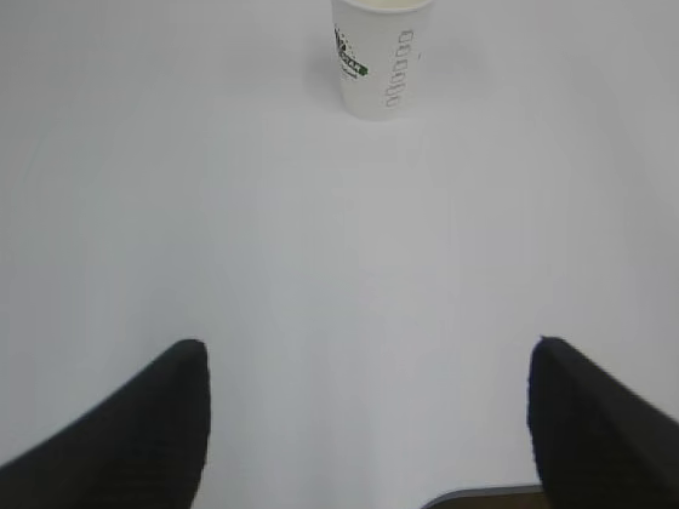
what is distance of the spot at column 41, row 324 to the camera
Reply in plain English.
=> The camera's distance to the spot at column 41, row 324 comes out to 39.2cm.
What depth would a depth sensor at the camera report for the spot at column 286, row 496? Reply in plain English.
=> Seen from the camera, the spot at column 286, row 496 lies at a depth of 33.3cm.
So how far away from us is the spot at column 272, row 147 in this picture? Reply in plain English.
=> The z-distance from the camera to the spot at column 272, row 147 is 49.1cm.
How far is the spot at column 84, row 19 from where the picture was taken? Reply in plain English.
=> As far as I can tell, the spot at column 84, row 19 is 58.6cm from the camera.
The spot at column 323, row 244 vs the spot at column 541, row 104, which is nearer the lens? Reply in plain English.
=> When the spot at column 323, row 244 and the spot at column 541, row 104 are compared by distance to the camera, the closer is the spot at column 323, row 244.
